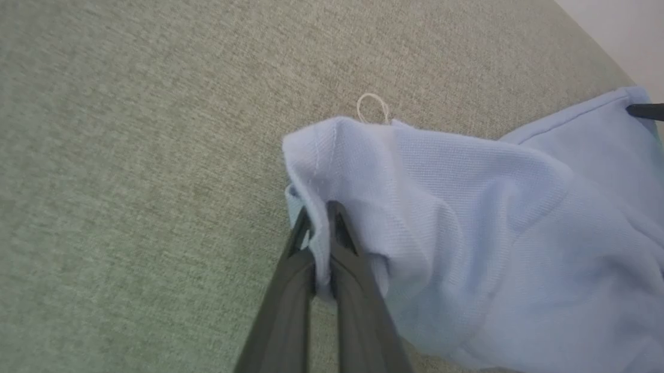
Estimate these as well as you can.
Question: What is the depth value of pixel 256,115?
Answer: Roughly 12.0cm from the viewpoint.

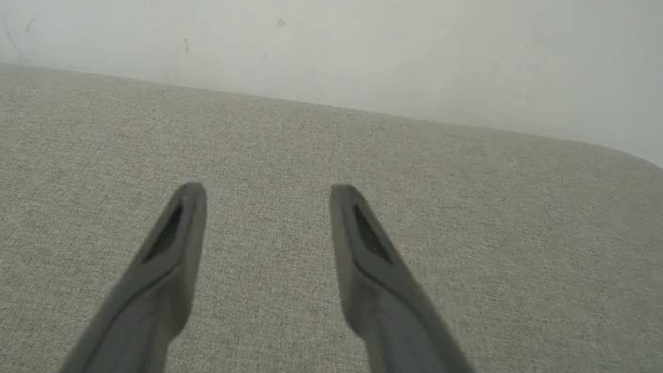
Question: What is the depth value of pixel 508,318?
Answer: Roughly 29.7cm from the viewpoint.

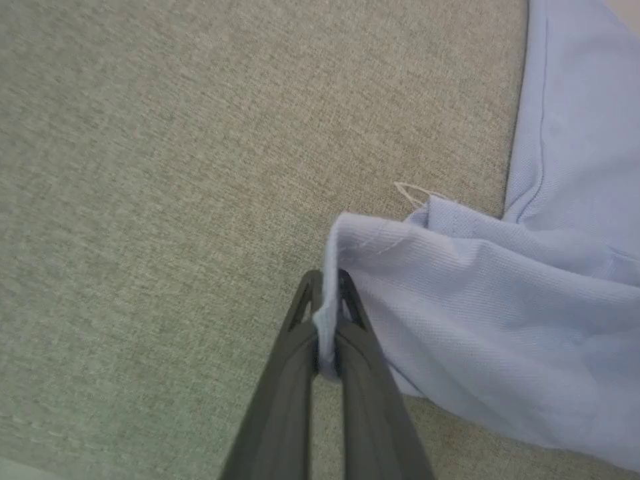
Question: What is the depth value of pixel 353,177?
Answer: Roughly 13.4cm from the viewpoint.

